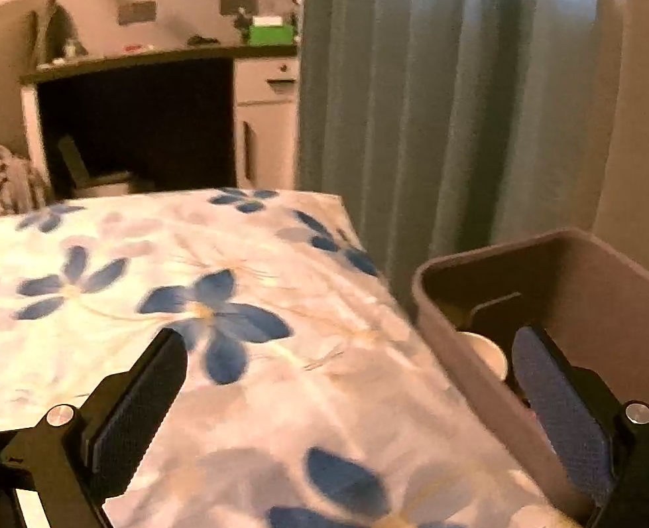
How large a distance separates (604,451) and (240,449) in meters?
0.156

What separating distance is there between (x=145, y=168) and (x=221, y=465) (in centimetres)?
148.4

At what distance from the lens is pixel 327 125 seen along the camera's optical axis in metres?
1.056

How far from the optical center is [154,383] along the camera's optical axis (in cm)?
9.2

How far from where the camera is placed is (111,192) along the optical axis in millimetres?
1338

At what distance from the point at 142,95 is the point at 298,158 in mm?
626

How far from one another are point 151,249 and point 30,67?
142.4 cm

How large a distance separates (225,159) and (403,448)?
1.303 meters

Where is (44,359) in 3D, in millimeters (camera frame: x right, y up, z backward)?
(-168, -62, -196)

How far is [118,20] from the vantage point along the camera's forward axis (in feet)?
4.339

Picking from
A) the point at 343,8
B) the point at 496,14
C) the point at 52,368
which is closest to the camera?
the point at 52,368

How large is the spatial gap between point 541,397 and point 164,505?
0.498ft

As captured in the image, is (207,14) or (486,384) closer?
(486,384)

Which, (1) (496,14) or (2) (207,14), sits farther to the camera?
(2) (207,14)

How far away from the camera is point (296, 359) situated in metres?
0.231

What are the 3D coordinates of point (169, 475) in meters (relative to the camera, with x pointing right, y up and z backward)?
(-0.070, -0.096, -0.155)

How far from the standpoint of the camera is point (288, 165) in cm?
135.9

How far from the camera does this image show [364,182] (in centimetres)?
92.1

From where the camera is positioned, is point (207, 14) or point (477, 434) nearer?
point (477, 434)

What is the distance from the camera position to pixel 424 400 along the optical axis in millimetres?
223

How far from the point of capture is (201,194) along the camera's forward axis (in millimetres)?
426

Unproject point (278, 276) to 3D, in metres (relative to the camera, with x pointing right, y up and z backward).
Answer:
(-0.034, -0.009, -0.303)

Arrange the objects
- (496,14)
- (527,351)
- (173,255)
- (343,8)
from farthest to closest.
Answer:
(343,8) → (496,14) → (173,255) → (527,351)
